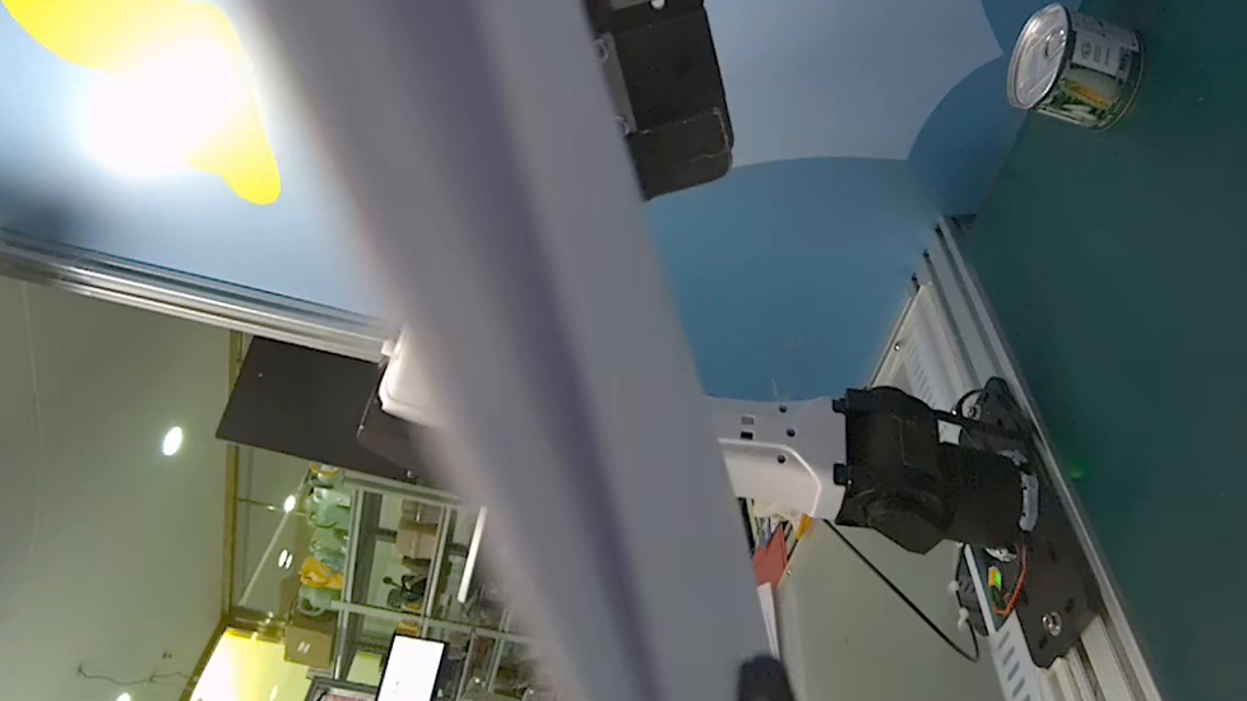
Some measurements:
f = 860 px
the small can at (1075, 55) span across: 0.092 m.
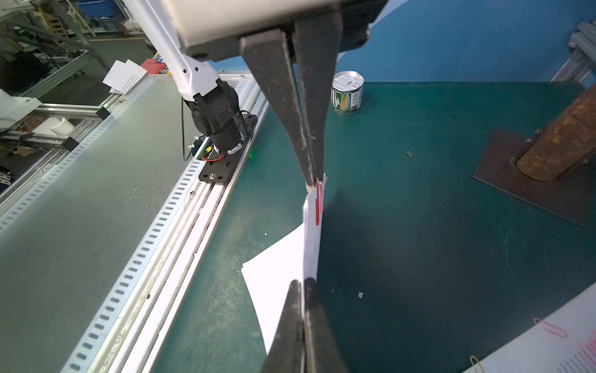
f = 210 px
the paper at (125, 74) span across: 0.131 m.
